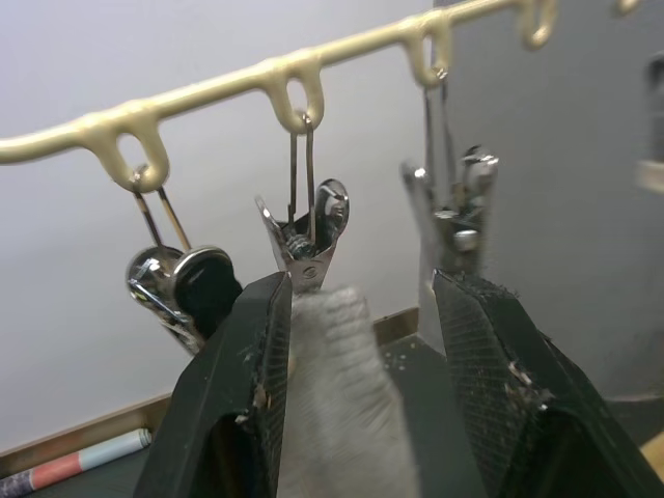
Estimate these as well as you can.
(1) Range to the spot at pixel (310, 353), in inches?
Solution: Approximately 4.8 inches
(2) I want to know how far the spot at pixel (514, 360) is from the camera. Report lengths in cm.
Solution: Approximately 6.5 centimeters
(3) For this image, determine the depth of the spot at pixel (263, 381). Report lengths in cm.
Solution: Approximately 6.5 centimeters
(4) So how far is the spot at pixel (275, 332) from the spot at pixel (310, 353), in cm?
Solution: Approximately 5.0 centimeters
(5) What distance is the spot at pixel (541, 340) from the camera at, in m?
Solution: Approximately 0.069 meters
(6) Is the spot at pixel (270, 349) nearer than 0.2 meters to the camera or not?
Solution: Yes
